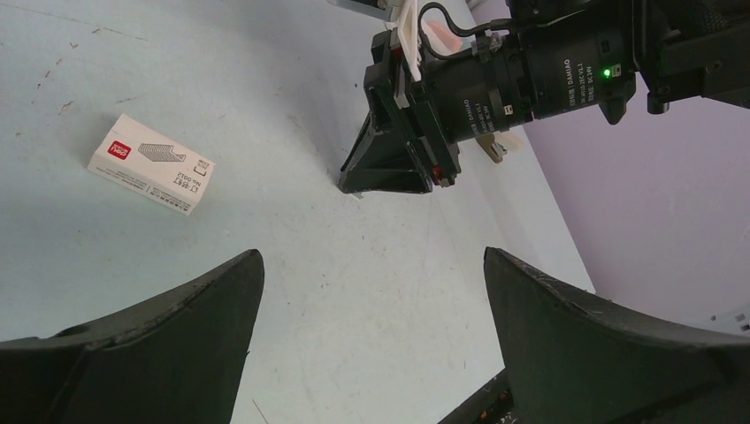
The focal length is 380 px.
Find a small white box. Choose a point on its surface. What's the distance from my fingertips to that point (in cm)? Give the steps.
Where the fingertips would meet: at (372, 258), depth ≈ 14.9 cm
Small white box: at (139, 159), depth ≈ 20.0 cm
Ahead = object depth - fingertip depth = 20.0 - 14.9 = 5.1 cm
Right of the fingertips ≈ -12.4 cm
Down from the fingertips ≈ -4.6 cm
Straight-line distance = sqrt(ahead^2 + right^2 + down^2) = sqrt(5.1^2 + (-12.4)^2 + (-4.6)^2) = 14.2 cm
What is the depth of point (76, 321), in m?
0.170
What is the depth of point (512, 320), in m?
0.119
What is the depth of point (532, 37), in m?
0.212
